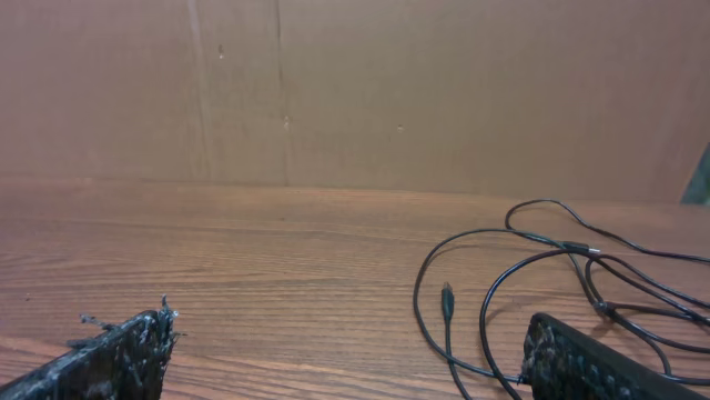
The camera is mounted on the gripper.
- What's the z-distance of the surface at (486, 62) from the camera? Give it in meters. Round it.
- Around 0.54m
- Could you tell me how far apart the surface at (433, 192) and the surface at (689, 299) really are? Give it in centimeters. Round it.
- Around 35cm
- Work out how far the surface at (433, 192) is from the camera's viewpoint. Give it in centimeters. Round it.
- Around 63cm
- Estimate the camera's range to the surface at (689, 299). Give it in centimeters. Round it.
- Around 38cm
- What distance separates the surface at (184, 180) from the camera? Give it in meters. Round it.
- Around 0.67m
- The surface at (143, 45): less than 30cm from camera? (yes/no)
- No
